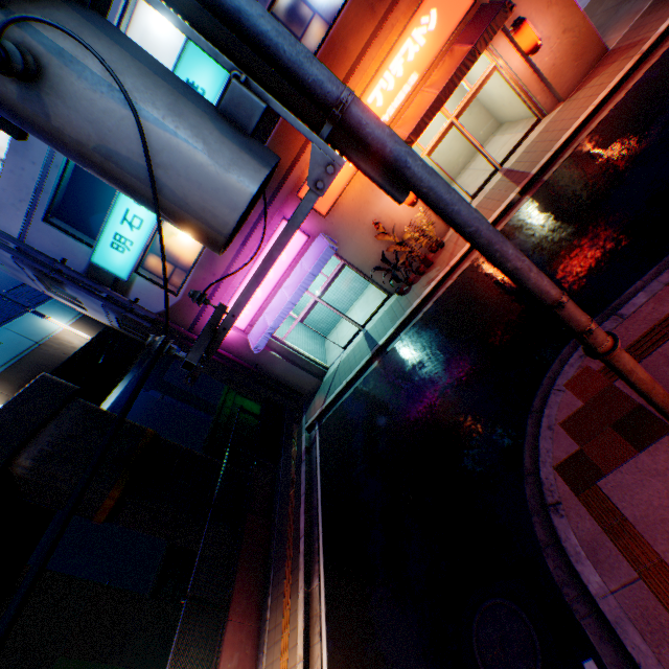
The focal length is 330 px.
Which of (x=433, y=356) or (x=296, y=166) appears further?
(x=296, y=166)

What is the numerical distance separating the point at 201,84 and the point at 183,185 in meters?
10.3

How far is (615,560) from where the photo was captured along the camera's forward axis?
4.06 m

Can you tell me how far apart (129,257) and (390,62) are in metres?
10.4

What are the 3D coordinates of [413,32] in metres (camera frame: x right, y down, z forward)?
(2.24, -8.54, 9.48)

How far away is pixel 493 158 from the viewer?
12.4 m

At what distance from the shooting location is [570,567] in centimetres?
454

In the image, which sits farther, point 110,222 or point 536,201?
point 110,222

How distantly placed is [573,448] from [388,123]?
1009 centimetres

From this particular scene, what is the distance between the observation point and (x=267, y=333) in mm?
12766

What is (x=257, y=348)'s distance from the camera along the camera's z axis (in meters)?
13.0

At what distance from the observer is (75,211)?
37.7 ft

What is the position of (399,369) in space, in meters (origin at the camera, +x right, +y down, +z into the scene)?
(2.06, 1.10, 10.55)

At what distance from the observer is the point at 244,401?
119 feet

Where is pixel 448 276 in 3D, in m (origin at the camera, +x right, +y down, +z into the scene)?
(3.76, -1.91, 11.00)

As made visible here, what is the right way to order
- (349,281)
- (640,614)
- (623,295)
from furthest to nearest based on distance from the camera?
(349,281) > (623,295) > (640,614)

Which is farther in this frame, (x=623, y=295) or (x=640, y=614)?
(x=623, y=295)

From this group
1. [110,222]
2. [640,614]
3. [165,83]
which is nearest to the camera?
[165,83]

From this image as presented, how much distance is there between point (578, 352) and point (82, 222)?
1491cm

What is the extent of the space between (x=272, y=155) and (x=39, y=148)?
12.4m

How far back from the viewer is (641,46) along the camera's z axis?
876 centimetres

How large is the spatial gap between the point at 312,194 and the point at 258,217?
9.82 m

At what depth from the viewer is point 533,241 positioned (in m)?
8.55
